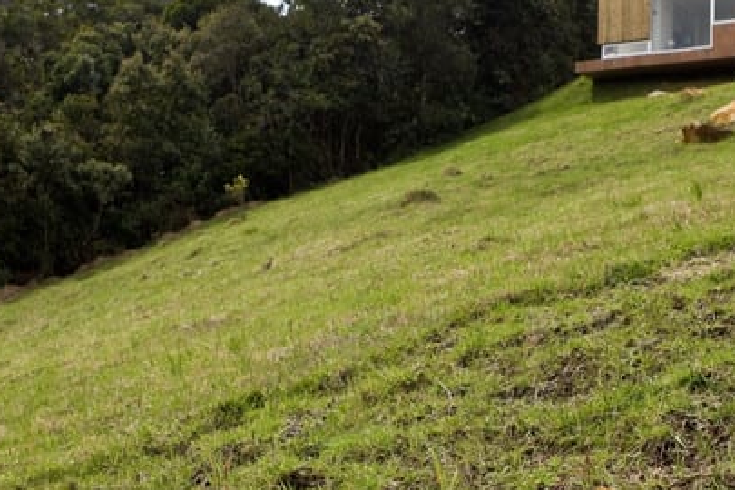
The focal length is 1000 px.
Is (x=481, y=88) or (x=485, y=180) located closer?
(x=485, y=180)

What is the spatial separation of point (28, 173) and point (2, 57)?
12.6 m

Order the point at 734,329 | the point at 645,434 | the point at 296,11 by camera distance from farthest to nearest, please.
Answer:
the point at 296,11 > the point at 734,329 > the point at 645,434

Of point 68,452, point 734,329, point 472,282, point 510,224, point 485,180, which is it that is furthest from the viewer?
point 485,180

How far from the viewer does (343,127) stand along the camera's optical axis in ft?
118

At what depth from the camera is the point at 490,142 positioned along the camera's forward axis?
28.9 meters

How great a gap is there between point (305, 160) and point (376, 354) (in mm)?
27381

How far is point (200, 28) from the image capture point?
36871 millimetres

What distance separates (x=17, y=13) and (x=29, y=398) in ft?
120

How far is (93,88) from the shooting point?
36225mm

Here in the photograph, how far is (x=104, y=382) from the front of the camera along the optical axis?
10579 mm

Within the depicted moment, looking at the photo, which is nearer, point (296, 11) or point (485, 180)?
point (485, 180)

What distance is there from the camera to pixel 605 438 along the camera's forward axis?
5.04 metres

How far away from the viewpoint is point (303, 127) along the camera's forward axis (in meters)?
34.8

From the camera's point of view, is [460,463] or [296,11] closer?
[460,463]

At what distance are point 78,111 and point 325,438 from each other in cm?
2944

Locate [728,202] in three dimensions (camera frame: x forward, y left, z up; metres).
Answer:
(10.45, -3.86, 0.46)

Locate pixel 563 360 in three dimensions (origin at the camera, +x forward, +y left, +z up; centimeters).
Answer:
(633, -126, -73)

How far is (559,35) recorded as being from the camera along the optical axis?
42.4 m

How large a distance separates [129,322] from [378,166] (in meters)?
20.8

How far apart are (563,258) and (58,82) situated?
3065 centimetres

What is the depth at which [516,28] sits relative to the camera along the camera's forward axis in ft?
133

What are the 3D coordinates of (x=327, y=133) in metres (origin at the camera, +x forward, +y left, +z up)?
(36.38, 1.37, 4.02)
